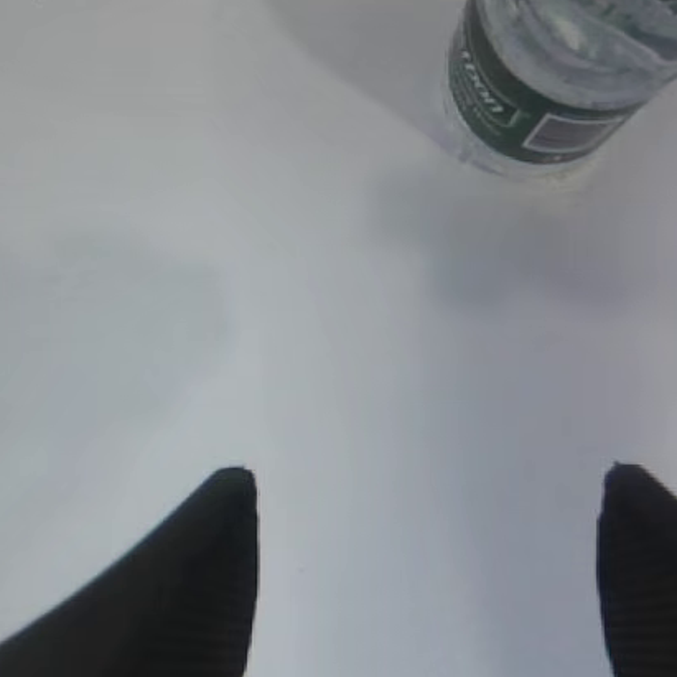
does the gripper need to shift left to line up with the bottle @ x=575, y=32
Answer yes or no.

No

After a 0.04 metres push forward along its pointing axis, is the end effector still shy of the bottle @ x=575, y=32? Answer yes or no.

Yes

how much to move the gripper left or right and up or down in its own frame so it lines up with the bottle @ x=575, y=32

0.031 metres right, then 0.066 metres up

